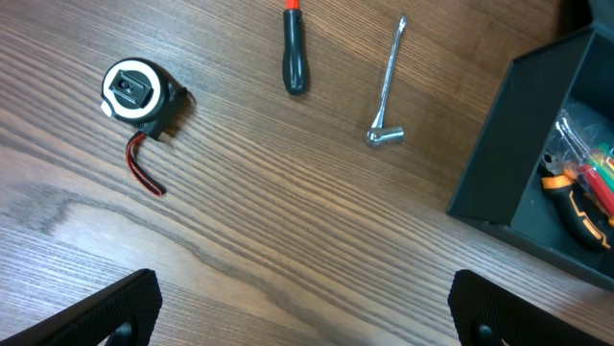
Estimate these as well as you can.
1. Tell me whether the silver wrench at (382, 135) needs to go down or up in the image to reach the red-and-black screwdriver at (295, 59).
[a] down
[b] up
b
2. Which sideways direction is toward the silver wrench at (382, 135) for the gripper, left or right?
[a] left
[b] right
b
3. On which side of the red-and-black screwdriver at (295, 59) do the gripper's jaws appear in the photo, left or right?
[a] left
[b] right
b
